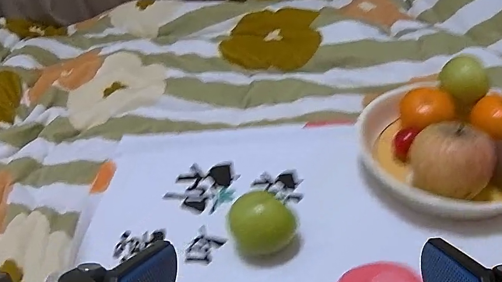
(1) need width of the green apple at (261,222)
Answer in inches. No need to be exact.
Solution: 2
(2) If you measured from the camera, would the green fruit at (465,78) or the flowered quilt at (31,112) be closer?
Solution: green fruit
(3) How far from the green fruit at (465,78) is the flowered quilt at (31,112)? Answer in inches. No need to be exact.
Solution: 37
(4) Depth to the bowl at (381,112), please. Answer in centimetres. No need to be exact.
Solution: 45
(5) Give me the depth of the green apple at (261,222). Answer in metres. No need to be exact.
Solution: 0.32
